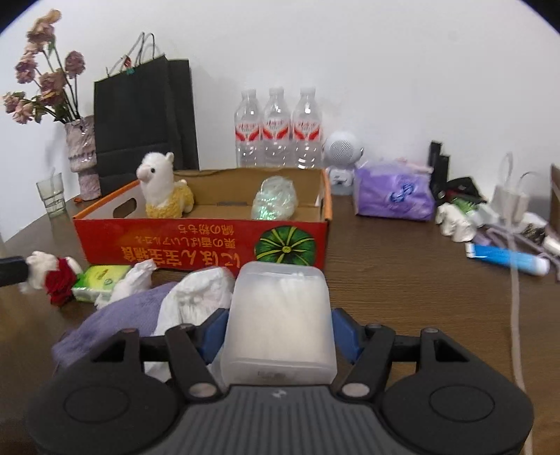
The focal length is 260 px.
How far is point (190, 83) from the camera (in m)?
0.491
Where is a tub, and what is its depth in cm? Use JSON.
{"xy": [280, 315], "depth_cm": 12.0}
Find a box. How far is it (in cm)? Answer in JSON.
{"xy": [195, 242], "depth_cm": 24.9}
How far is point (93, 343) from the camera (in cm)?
13.7
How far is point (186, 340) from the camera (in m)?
0.082
